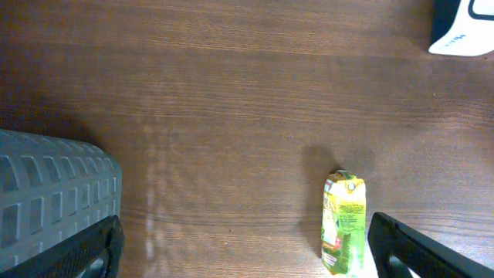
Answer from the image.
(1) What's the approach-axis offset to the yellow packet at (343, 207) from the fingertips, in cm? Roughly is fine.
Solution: 18
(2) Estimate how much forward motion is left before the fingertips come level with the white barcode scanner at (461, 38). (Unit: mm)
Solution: 301
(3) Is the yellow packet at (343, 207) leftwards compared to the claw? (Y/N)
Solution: N
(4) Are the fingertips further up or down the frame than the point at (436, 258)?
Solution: up
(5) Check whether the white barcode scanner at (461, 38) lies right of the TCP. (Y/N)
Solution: Y
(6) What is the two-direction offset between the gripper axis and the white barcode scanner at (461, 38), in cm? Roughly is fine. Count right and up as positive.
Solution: 30, 5
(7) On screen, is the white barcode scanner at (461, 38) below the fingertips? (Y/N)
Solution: N
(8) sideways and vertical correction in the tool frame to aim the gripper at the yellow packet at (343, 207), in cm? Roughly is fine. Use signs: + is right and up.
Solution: 12, -15
